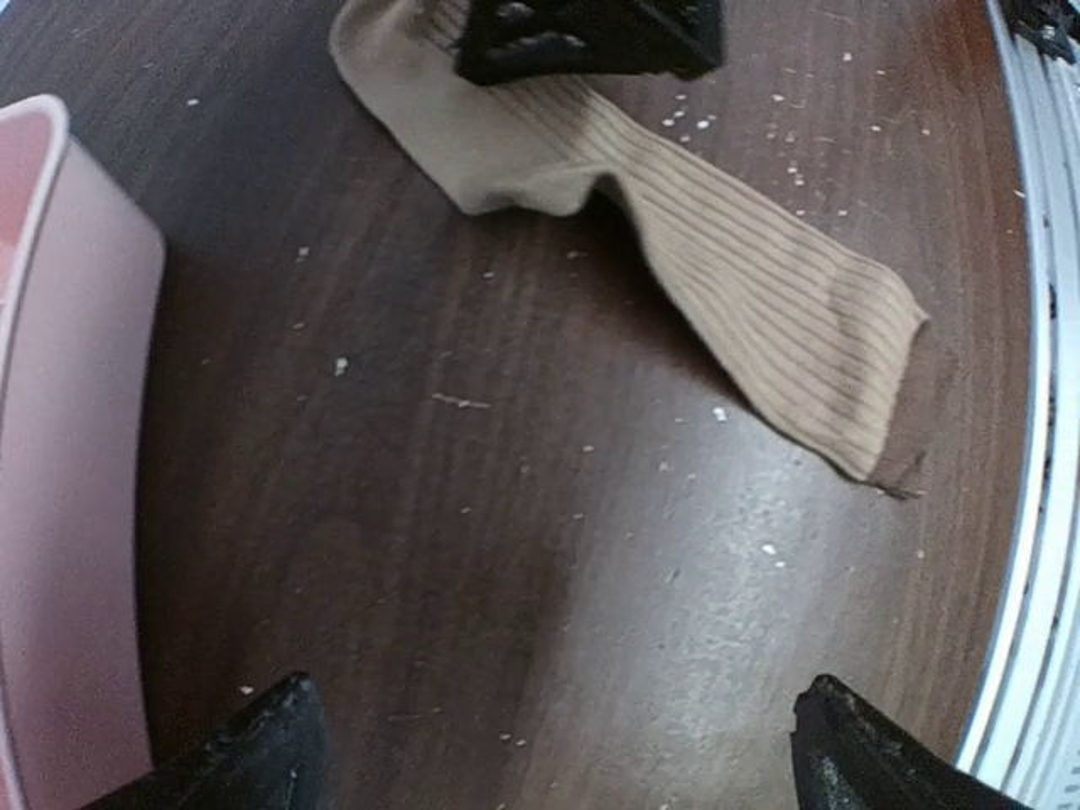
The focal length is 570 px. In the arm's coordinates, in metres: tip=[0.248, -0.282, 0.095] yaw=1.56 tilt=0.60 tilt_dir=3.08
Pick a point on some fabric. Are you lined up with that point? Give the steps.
Fabric: at (815, 328)
Spot straight below the gripper: (550, 629)
Error right in the picture ≈ 0.099 m
Error up in the picture ≈ 0.105 m
Picture right, in the arm's axes = (cos(yaw), sin(yaw)) = (cos(1.56), sin(1.56)) = (0.011, 1.000)
Picture up, in the arm's axes = (-sin(yaw), cos(yaw)) = (-1.000, 0.011)
Move = error right × picture right + error up × picture up = 0.099 × (0.011, 1.000) + 0.105 × (-1.000, 0.011) = (-0.104, 0.100) m
Goal = tip + move = (0.248, -0.282) + (-0.104, 0.100) = (0.144, -0.182) m
Distance to move = √((-0.104)² + 0.100²) = 0.144 m
Lined up (within 0.02 m)? 0.144 ≥ 0.02, so no
